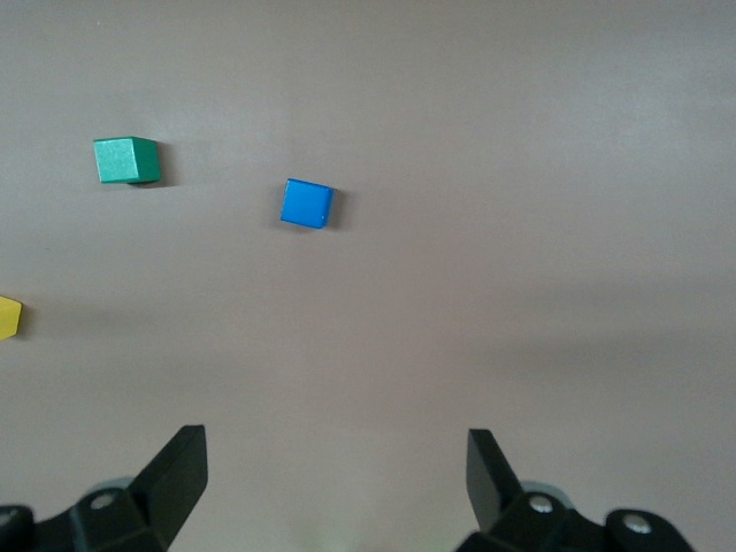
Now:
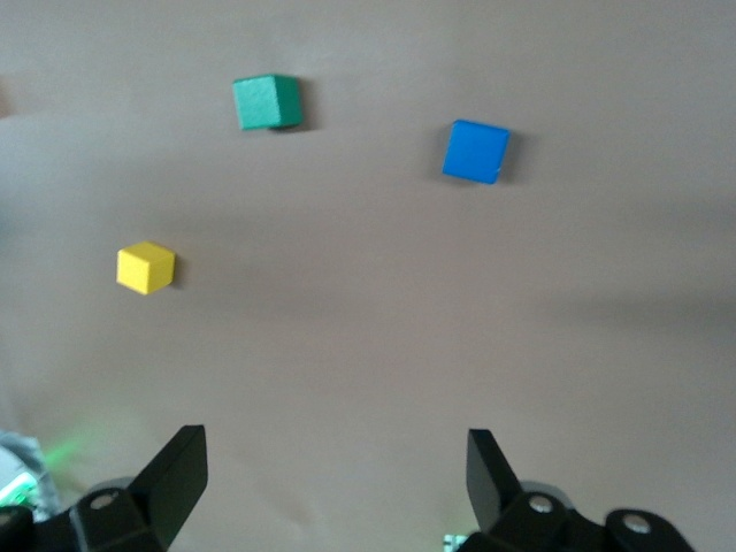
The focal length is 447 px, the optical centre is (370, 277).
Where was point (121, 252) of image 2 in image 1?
out of view
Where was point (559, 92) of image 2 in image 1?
[367, 161]
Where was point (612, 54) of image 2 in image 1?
[400, 136]
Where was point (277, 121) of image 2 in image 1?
[135, 176]
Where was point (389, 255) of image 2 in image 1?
[241, 294]
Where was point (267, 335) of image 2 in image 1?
[123, 379]
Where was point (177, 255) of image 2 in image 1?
[24, 305]
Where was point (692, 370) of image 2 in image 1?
[485, 372]
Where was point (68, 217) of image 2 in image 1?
out of view
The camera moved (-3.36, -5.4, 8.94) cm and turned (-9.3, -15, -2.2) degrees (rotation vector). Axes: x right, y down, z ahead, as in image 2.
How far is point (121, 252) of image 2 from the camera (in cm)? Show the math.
Same point in image 1: out of view, so can't triangulate
Depth ≈ 57.8 cm
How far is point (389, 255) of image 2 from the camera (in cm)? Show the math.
Same point in image 1: (241, 294)
Lens distortion: small
Without the rotation = (241, 294) rotated by (9.3, 15, 2.2) degrees = (362, 219)
Disparity in y = 219 - 255 = -36 px
Pixels from centre = 219 - 277 = -58 px
Depth = (focal length * move down - pixels from centre * move ahead) / disparity = (447 * (-5.4) - (-58) * 8.94) / (-36) = (-2413.8 - (-518.52)) / (-36) = -1895.28 / (-36) = 52.6 cm
